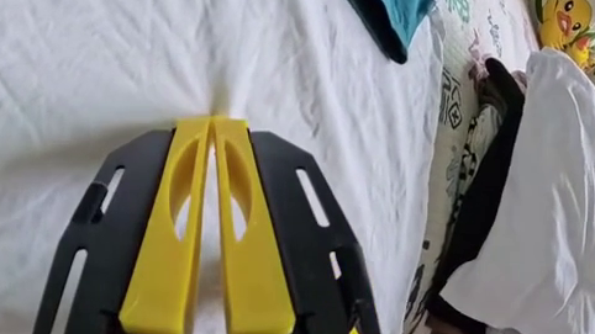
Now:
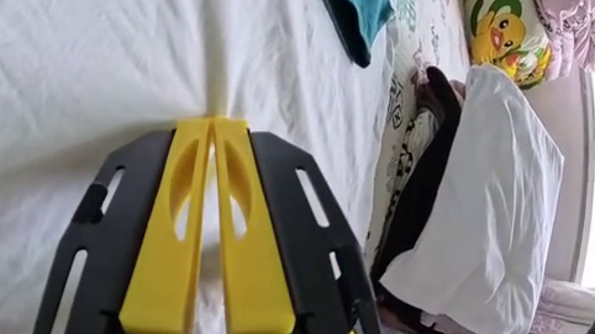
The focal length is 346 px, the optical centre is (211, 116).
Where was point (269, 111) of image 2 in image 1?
[286, 114]
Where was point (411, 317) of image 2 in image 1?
[476, 332]
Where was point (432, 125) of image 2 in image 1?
[495, 121]
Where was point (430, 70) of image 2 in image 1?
[489, 63]
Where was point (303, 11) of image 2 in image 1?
[322, 12]
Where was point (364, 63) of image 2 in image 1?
[402, 59]
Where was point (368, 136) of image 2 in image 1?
[416, 137]
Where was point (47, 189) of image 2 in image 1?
[51, 190]
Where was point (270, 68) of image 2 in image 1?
[284, 71]
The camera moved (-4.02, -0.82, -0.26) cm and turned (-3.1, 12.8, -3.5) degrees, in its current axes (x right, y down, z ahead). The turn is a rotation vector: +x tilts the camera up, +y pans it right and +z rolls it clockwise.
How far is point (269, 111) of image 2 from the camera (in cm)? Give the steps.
Match in image 1: (286, 114)
Lens distortion: small
Without the rotation = (286, 114) rotated by (3.1, -12.8, 3.5) degrees = (208, 98)
Disparity in x = 208 − 269 = -61 px
Pixels from centre = 208 − 211 = -3 px
Depth = (focal length × move right − pixels from centre × move ahead) / disparity = (346 × (-4.02) − (-3) × (-0.26)) / (-61) = (-1390.92 − 0.78) / (-61) = -1391.7 / (-61) = 22.8 cm
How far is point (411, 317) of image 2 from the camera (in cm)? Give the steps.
Match in image 1: (476, 332)
Lens distortion: too large to triangulate
Depth by eye ≈ 38.8 cm
